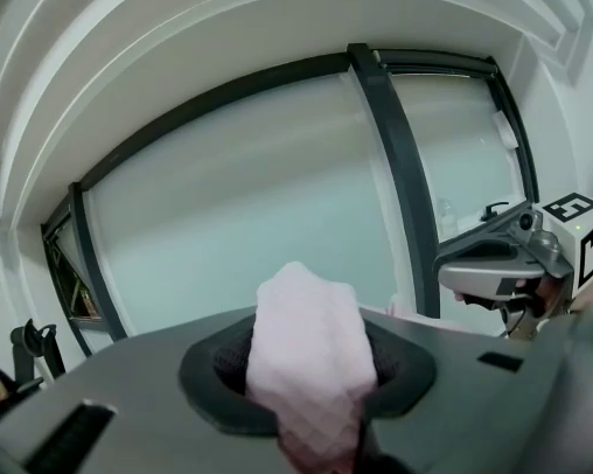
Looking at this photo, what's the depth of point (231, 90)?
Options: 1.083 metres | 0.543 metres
0.543 metres
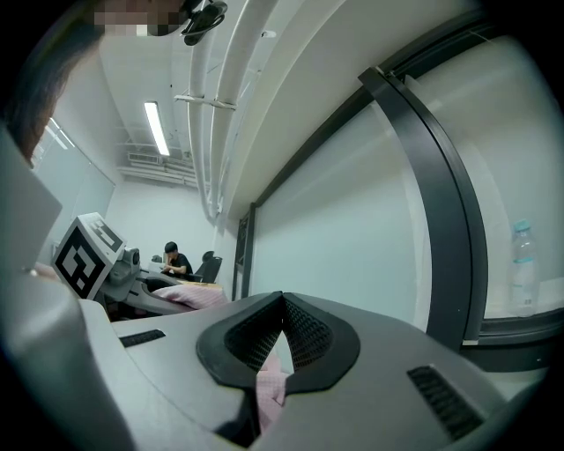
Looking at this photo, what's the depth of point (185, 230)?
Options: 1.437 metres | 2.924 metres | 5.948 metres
2.924 metres
